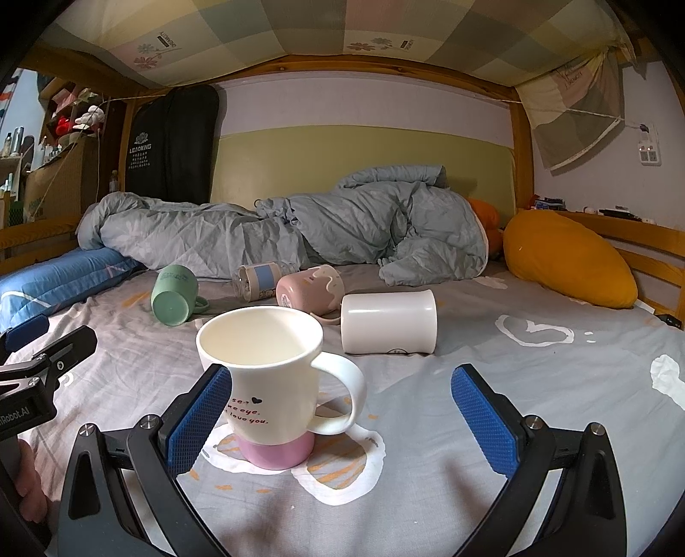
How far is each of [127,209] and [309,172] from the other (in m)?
0.730

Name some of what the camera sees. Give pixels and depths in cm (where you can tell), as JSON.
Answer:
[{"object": "pink mug", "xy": [309, 291], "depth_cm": 40.5}, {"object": "plain white cup", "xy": [388, 321], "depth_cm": 29.5}, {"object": "blue band", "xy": [261, 278]}, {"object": "orange cushion", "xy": [570, 261]}, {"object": "green mug", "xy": [174, 294], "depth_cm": 37.2}]

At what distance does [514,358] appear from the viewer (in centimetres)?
26.7

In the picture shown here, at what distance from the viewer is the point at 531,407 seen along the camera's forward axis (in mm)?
180

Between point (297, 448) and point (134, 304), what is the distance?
504mm

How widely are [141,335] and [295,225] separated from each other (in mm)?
539

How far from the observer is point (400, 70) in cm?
85.0

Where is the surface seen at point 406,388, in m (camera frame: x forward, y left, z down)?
(0.242, -0.063, 0.099)

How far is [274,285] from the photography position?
54.1cm

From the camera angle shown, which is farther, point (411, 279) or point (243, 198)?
point (243, 198)

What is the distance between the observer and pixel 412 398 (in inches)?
8.95

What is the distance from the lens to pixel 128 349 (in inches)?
10.80

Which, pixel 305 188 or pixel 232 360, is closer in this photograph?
pixel 232 360

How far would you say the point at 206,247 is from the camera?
0.623m

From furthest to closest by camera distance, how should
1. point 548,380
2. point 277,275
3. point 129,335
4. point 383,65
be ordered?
1. point 383,65
2. point 277,275
3. point 129,335
4. point 548,380

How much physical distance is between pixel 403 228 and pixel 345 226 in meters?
0.219

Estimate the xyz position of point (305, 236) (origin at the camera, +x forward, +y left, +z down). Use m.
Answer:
(0.730, 0.104, -0.149)

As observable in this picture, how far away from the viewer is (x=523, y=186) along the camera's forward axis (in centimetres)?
101.5
